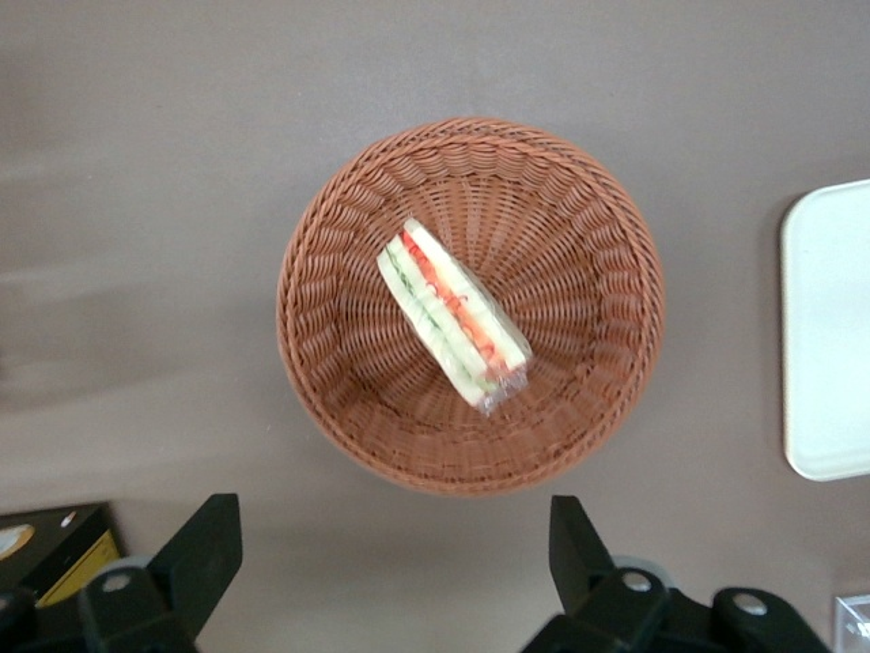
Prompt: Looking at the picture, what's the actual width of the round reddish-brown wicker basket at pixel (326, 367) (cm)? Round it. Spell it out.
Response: twenty-nine centimetres

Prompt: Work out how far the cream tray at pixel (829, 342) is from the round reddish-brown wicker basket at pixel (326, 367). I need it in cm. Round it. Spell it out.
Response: forty-four centimetres

